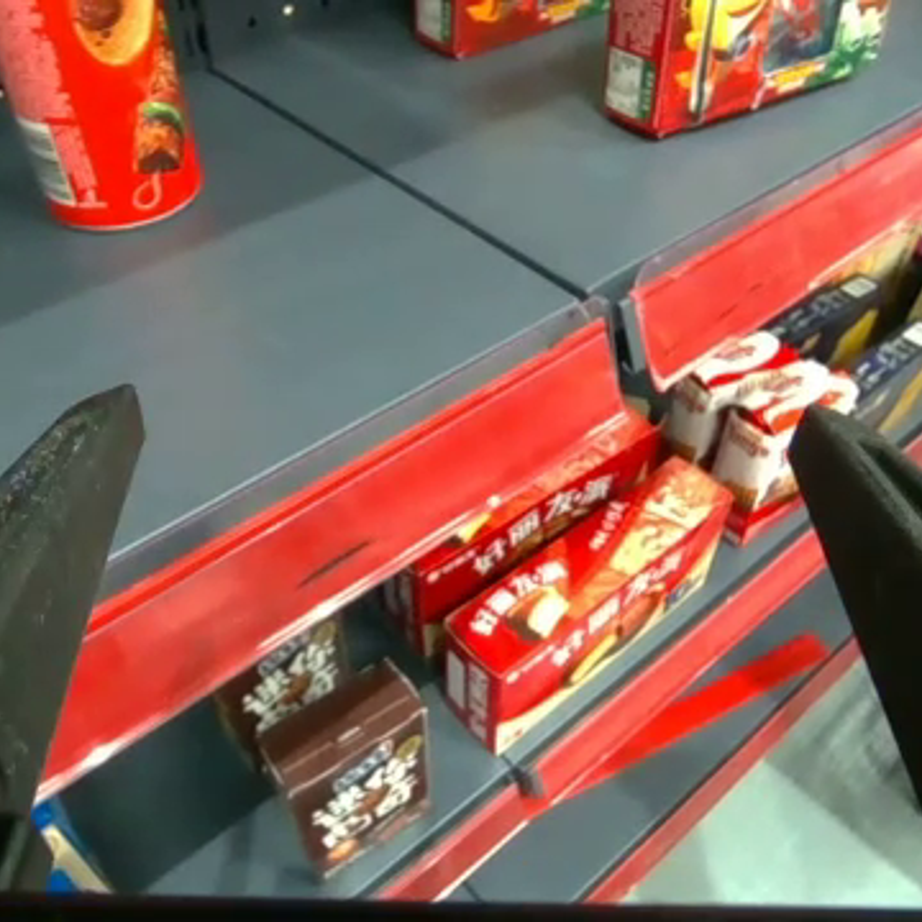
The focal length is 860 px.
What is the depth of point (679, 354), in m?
0.325
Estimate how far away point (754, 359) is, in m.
0.680
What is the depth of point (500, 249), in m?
0.332
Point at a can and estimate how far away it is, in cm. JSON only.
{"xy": [83, 52], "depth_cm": 29.3}
